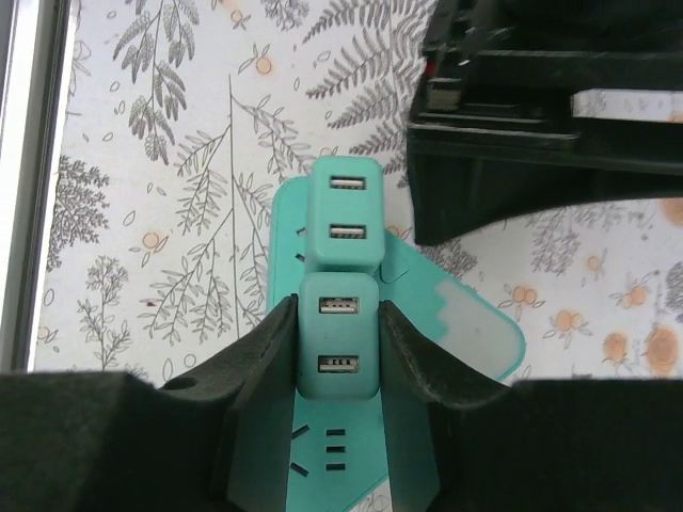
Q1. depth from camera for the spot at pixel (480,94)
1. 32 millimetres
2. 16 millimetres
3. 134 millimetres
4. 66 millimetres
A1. 3. 134 millimetres

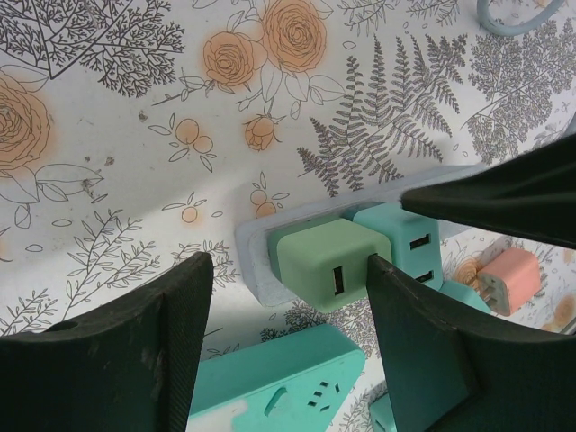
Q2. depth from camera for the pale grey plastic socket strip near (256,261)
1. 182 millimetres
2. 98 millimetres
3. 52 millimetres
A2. 1. 182 millimetres

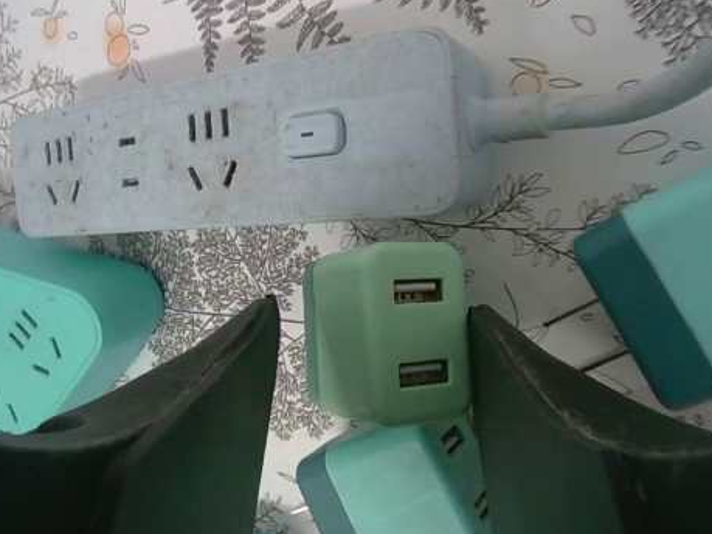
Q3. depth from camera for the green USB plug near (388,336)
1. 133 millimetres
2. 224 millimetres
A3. 1. 133 millimetres

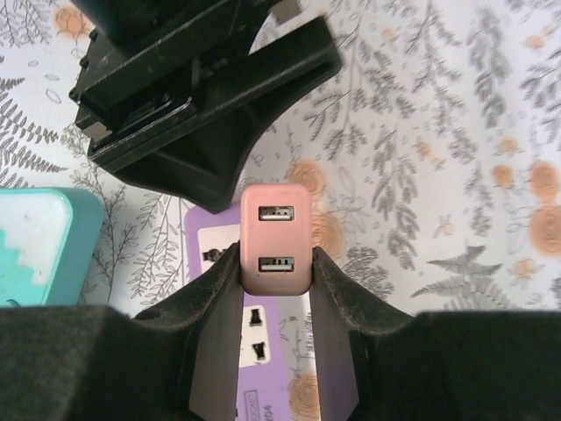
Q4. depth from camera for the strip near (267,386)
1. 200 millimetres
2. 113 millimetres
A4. 1. 200 millimetres

